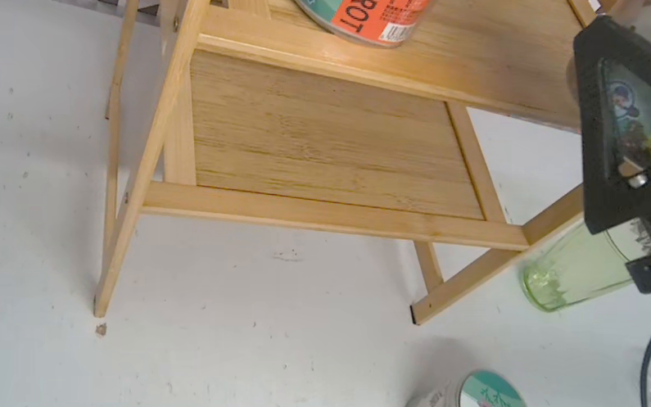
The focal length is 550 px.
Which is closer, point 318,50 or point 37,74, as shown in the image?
point 318,50

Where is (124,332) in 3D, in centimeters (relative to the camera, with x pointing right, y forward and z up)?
(-17.5, 45.9, -10.5)

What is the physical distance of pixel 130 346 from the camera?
1.502 feet

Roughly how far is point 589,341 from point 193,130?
577mm

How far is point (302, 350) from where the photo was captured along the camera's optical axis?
0.538 meters

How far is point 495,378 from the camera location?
527mm

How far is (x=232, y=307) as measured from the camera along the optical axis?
0.522 meters

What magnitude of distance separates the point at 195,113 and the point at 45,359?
223 mm

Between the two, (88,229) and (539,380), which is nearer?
(88,229)

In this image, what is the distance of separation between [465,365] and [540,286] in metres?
0.157

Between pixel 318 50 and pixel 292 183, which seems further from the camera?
pixel 292 183

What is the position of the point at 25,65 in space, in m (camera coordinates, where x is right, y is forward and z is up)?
(-0.315, 0.531, 0.135)

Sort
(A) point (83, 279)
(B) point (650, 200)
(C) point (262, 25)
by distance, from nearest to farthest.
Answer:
1. (B) point (650, 200)
2. (C) point (262, 25)
3. (A) point (83, 279)

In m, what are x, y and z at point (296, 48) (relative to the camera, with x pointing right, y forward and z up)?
(-0.014, 0.261, 0.070)

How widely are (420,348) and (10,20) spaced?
1.794 ft

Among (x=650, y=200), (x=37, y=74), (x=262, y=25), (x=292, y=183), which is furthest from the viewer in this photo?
(x=37, y=74)

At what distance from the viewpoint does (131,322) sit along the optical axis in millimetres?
467

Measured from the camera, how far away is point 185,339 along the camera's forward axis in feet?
1.591

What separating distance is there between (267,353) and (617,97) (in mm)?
362

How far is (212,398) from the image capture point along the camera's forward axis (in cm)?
47.3

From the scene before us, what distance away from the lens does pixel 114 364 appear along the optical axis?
0.444 metres

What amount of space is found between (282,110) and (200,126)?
0.074m

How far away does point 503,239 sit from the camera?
0.475 m
